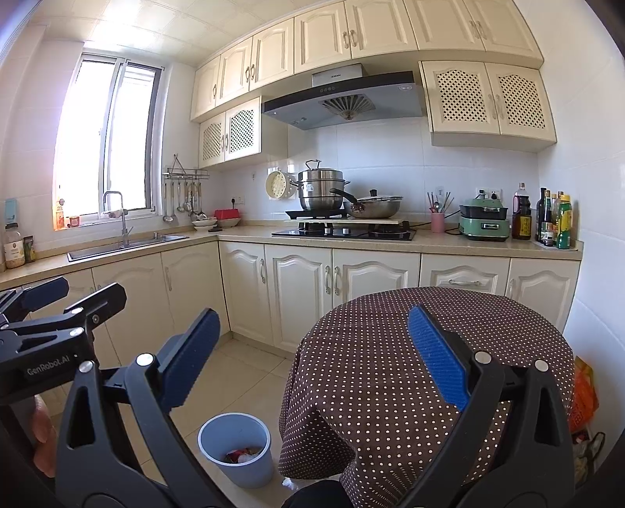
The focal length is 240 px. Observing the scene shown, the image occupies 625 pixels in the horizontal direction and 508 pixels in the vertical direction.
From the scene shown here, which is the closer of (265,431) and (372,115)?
(265,431)

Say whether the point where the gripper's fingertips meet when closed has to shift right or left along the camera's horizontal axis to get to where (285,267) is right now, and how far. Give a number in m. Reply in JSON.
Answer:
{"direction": "left", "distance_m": 0.155}

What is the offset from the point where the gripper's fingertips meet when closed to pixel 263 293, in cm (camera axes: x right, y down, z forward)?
(-30.2, 27.5, 126.3)

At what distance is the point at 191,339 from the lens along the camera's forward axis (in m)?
0.085

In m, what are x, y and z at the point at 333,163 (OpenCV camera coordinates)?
(0.135, -0.558, 1.668)

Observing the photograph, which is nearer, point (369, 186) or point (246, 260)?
point (246, 260)

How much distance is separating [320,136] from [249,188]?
2.640 ft

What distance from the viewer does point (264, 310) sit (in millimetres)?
1419

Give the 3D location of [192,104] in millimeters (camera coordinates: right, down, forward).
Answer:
(-1105, -1231, 1728)

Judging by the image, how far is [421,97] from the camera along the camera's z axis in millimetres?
1071

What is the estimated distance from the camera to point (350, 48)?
3.380 ft

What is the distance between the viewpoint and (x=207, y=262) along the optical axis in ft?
4.742

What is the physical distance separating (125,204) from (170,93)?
1013mm

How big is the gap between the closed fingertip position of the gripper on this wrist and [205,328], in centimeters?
6.0

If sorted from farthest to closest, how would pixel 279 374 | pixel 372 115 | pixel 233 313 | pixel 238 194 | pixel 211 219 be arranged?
pixel 238 194
pixel 211 219
pixel 233 313
pixel 372 115
pixel 279 374

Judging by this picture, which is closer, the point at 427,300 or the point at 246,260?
the point at 427,300

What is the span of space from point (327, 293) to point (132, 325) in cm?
107.3

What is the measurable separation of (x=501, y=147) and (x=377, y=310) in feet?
4.308

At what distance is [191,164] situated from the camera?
185.1cm

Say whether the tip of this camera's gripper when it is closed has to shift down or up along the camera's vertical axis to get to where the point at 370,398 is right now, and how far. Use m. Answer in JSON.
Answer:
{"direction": "down", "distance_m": 0.176}

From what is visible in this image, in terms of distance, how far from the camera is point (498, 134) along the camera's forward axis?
87.6 centimetres

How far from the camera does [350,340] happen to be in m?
0.431

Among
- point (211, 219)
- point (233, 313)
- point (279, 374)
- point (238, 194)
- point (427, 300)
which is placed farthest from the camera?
point (238, 194)

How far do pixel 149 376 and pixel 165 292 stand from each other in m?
1.373

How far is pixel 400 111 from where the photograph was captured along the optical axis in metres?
1.282

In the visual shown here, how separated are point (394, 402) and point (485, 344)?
235mm

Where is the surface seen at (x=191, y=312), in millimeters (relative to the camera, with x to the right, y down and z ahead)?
(-768, 447, 1329)
